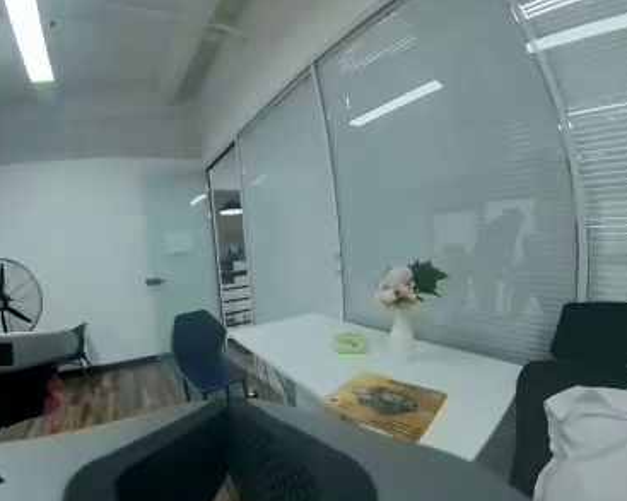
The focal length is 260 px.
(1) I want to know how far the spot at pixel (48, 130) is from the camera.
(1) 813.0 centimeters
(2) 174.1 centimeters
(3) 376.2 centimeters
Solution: (2) 174.1 centimeters
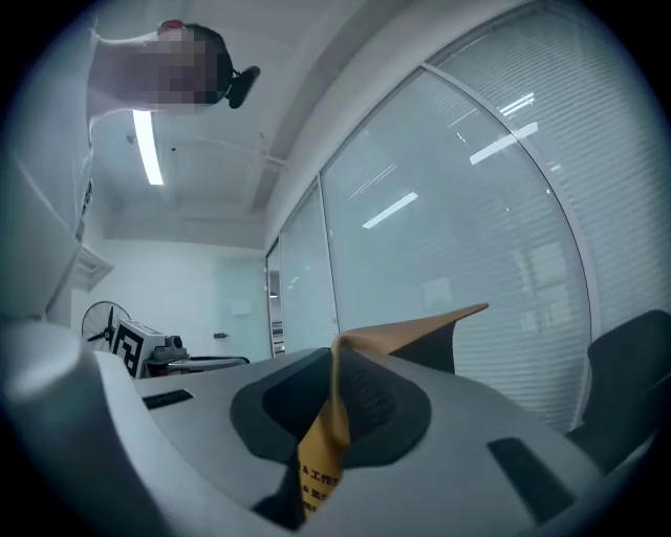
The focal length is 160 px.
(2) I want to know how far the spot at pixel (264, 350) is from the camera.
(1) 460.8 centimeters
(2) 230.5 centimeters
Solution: (2) 230.5 centimeters
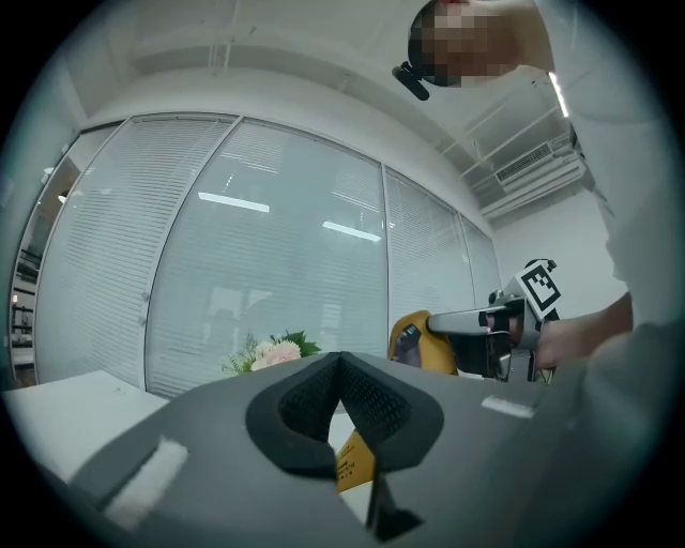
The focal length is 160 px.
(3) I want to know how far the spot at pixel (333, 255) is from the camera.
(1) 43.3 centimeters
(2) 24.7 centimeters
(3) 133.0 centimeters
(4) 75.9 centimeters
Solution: (4) 75.9 centimeters
